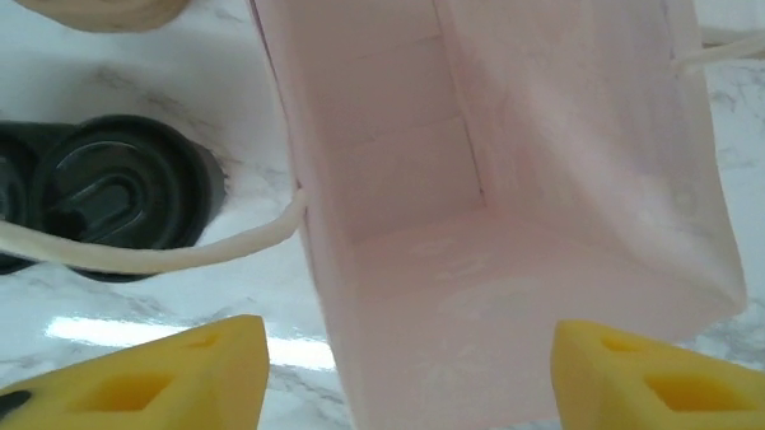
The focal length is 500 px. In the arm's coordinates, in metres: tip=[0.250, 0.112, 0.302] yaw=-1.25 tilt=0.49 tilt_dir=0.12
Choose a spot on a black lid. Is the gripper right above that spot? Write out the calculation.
Black lid: pixel (117, 196)
Spot straight below the gripper: (371, 215)
Error right in the image ≈ -0.130 m
Error up in the image ≈ 0.019 m
Image right, in the arm's axes = (cos(yaw), sin(yaw)) = (cos(-1.25), sin(-1.25)) = (0.315, -0.949)
Image up, in the arm's axes = (-sin(yaw), cos(yaw)) = (0.949, 0.315)
Move = error right × image right + error up × image up = -0.130 × (0.315, -0.949) + 0.019 × (0.949, 0.315) = (-0.023, 0.129) m
Goal = tip + move = (0.250, 0.112) + (-0.023, 0.129) = (0.227, 0.241) m
Length of the move = √((-0.023)² + 0.129²) = 0.131 m
Lined up (within 0.02 m)? 0.131 ≥ 0.02, so no
